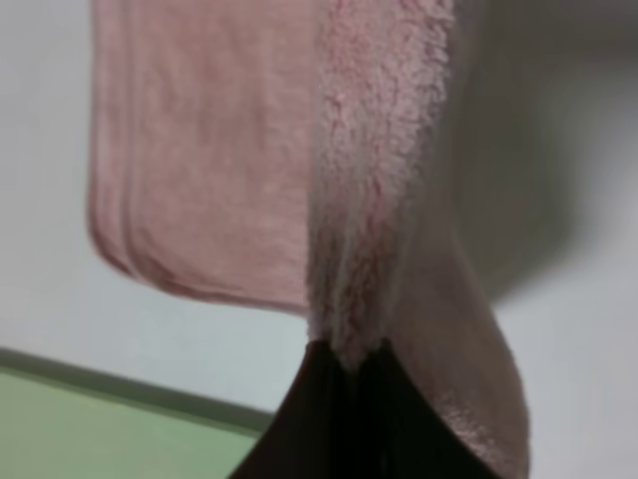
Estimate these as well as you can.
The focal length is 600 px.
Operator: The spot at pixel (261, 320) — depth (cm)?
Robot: About 29.3 cm
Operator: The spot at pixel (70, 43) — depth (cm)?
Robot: About 29.2 cm
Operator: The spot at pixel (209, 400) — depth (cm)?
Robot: About 30.8 cm
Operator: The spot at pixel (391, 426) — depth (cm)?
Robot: About 9.1 cm
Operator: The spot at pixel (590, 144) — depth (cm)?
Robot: About 20.7 cm
